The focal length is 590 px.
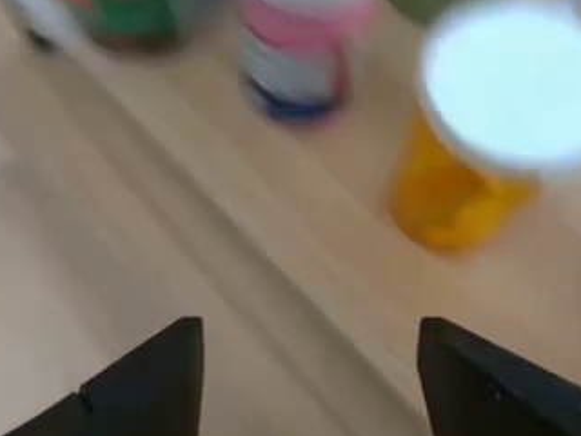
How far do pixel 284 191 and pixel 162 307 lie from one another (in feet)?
0.232

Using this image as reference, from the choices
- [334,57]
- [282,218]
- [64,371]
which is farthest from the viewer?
[64,371]

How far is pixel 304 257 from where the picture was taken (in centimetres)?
18.9

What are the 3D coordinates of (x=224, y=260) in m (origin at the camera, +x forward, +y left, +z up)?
(0.234, 0.027, -0.017)

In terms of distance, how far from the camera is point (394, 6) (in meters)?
0.227

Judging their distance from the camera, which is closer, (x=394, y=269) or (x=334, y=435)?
(x=394, y=269)

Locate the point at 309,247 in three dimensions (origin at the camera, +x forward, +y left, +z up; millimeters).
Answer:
(190, -6, -10)

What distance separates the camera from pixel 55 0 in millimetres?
225

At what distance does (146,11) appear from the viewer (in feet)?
0.640

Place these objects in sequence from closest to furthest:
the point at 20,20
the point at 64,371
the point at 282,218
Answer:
the point at 282,218
the point at 64,371
the point at 20,20

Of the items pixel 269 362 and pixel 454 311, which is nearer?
pixel 454 311

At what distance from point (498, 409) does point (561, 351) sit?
11.4 cm

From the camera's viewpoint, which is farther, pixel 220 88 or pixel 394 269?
pixel 220 88

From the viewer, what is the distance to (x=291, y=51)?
16.7 centimetres

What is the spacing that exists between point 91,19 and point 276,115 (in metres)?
0.072

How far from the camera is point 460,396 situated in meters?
0.088

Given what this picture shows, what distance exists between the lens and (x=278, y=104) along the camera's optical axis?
194 millimetres

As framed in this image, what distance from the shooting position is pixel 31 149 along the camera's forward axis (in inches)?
9.93

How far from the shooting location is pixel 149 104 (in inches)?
8.27

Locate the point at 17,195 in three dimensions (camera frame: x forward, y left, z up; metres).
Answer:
(0.243, 0.116, 0.010)

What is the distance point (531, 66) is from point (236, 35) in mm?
116

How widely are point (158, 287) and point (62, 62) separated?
0.398 ft

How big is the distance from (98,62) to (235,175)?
0.070 metres
